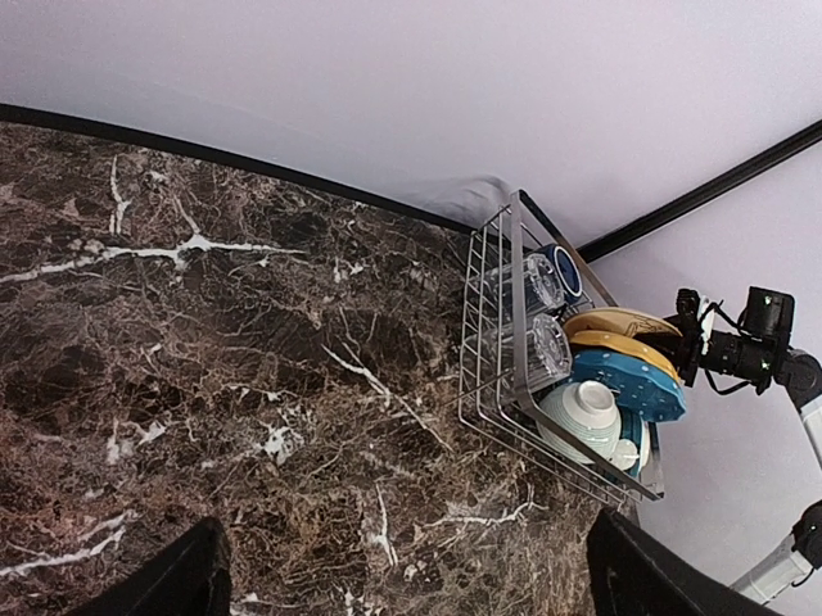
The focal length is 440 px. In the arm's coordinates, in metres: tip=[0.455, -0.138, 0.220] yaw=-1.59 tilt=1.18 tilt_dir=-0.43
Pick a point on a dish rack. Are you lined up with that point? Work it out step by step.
Dish rack: at (501, 243)
Going straight down, the gripper lands at: (172, 538)
Error right in the image ≈ 0.266 m
Error up in the image ≈ 0.333 m
Image right, in the arm's axes = (cos(yaw), sin(yaw)) = (cos(-1.59), sin(-1.59)) = (-0.019, -1.000)
Image up, in the arm's axes = (-sin(yaw), cos(yaw)) = (1.000, -0.019)
Move = error right × image right + error up × image up = 0.266 × (-0.019, -1.000) + 0.333 × (1.000, -0.019) = (0.328, -0.272) m
New position = tip + move = (0.455, -0.138) + (0.328, -0.272) = (0.783, -0.410) m
Distance to move = √(0.328² + (-0.272)²) = 0.426 m
Lined up (within 0.02 m)? 0.426 ≥ 0.02, so no
